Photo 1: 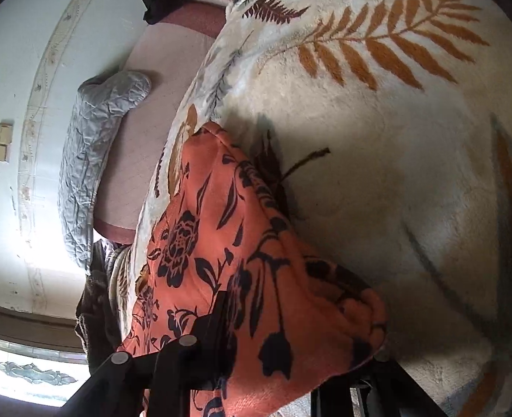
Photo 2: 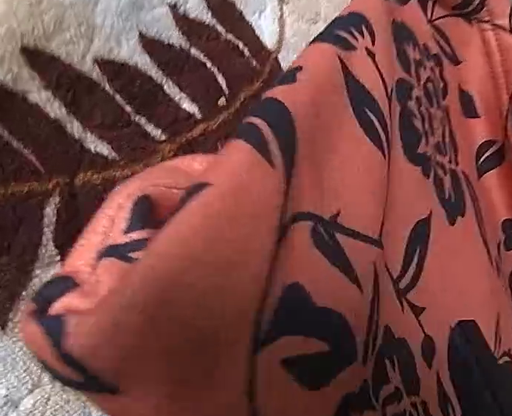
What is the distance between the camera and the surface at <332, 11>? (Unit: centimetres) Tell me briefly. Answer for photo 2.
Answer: Roughly 17.2 centimetres from the viewpoint.
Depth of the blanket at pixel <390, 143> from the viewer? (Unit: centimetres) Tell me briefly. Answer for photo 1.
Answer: Approximately 8.3 centimetres.
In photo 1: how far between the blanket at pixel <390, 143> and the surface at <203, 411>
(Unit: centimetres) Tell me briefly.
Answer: approx 15.6 centimetres
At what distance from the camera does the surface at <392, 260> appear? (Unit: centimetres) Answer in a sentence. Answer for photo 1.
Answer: Its depth is about 7.4 centimetres.
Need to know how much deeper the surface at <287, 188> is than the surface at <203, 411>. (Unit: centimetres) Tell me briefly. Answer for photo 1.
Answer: 5.6 centimetres behind.
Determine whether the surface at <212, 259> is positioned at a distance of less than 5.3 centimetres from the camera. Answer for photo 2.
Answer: no
